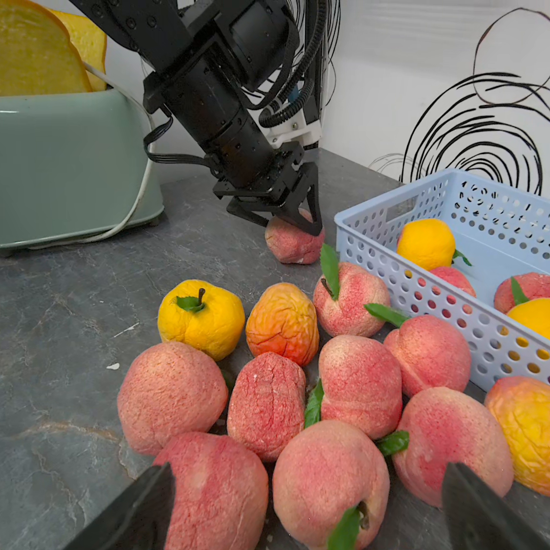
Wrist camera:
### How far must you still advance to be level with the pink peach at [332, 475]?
2.0 inches.

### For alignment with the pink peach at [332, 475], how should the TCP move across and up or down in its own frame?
0.5 inches to the right and 2.8 inches down.

